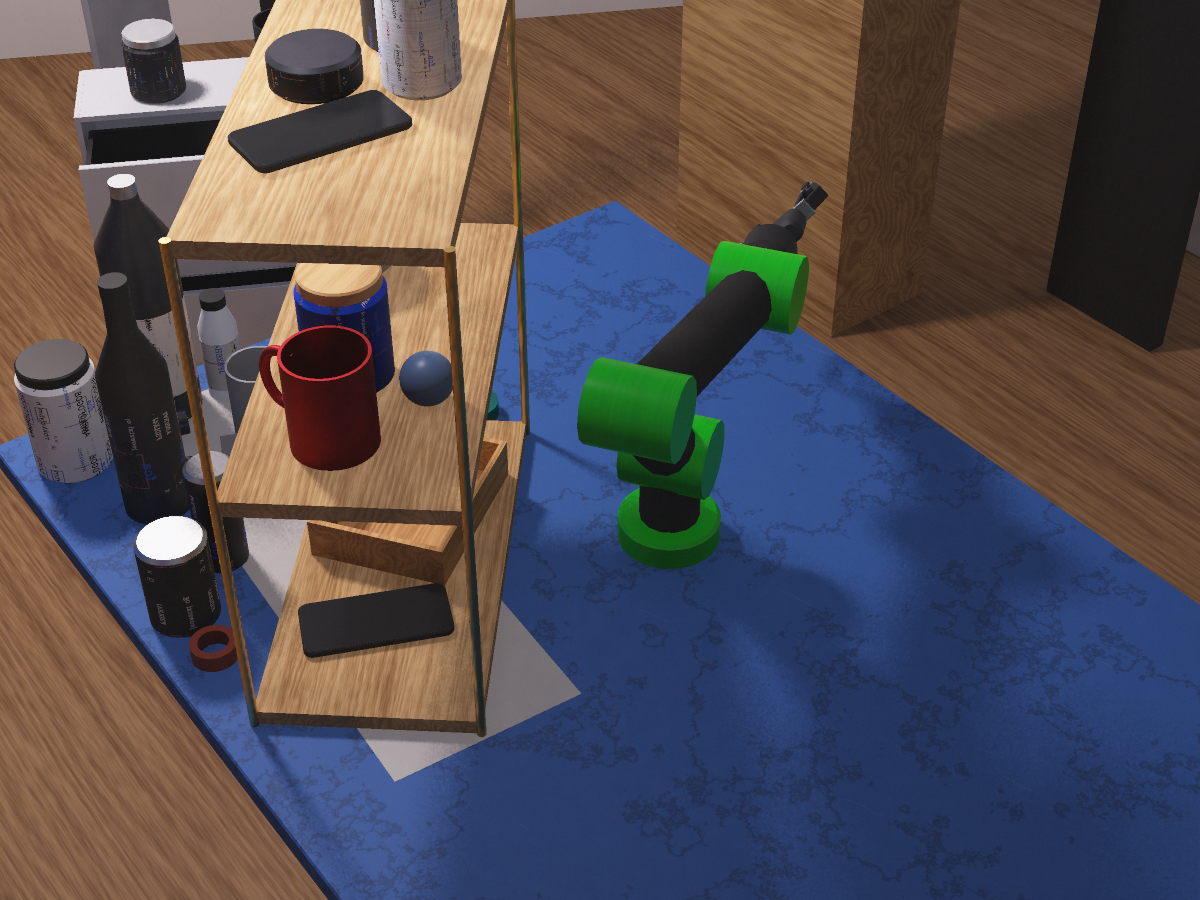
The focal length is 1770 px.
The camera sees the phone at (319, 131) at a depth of 151 cm.
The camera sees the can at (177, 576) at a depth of 178 cm.
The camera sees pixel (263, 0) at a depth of 320 cm.
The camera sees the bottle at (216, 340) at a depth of 209 cm.
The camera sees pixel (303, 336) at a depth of 159 cm.
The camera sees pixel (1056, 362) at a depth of 347 cm.
